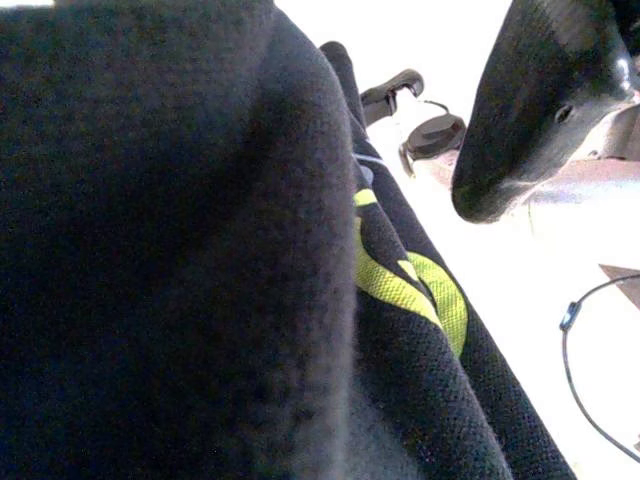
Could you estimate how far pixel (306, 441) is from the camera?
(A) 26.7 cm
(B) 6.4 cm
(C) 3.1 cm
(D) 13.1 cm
B
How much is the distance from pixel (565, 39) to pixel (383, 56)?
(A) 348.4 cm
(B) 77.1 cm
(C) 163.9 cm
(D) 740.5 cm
B
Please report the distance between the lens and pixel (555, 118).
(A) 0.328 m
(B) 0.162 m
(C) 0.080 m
C
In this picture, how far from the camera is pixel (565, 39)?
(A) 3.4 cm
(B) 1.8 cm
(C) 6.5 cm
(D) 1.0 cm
C
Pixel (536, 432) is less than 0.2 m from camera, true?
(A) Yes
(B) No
A
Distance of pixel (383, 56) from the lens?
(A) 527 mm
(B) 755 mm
B
